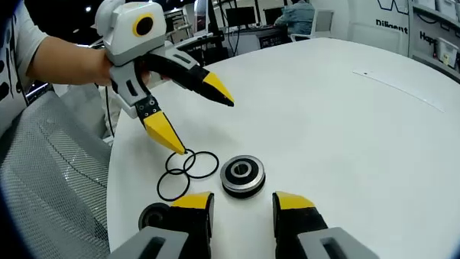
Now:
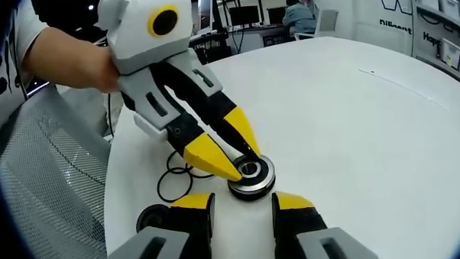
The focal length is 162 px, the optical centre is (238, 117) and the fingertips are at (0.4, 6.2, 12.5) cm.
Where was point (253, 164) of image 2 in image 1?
[244, 165]
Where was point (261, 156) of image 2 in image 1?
[252, 157]
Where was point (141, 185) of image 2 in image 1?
[141, 185]
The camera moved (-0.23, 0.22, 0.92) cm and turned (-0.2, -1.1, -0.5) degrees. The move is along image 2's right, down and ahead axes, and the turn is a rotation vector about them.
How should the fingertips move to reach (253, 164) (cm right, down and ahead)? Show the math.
Same point in image 1: (244, 165)
Lens distortion: small
Corrected for the turn = (244, 165) rotated by (0.2, 1.1, 0.5) degrees = (247, 164)
Parallax in x = 247 - 253 = -6 px, too small to triangulate
Depth by eye: about 13.3 cm
Right of the camera: about 1.3 cm
Down from the camera: about 4.0 cm
From the fingertips = (right, down, depth) - fingertips = (1.3, 4.0, 13.3) - (0.4, 6.2, 12.5) = (0.9, -2.2, 0.8) cm
Would closing now pinch that exact spot? no
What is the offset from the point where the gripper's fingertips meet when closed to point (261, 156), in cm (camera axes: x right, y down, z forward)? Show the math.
Same point in image 1: (252, 157)
Lens distortion: small
Corrected for the turn = (252, 157) rotated by (0.2, 1.1, 0.5) degrees = (255, 157)
Parallax in x = 255 - 261 = -6 px, too small to triangulate
Depth by eye: about 13.8 cm
Right of the camera = (x - centre x) * depth / focal length = (261 - 238) * 13.8 / 162 = 2.0 cm
Down from the camera = (y - centre y) * depth / focal length = (156 - 117) * 13.8 / 162 = 3.3 cm
From the fingertips = (right, down, depth) - fingertips = (2.0, 3.3, 13.8) - (0.4, 6.2, 12.5) = (1.6, -2.9, 1.3) cm
Would closing now pinch that exact spot? no
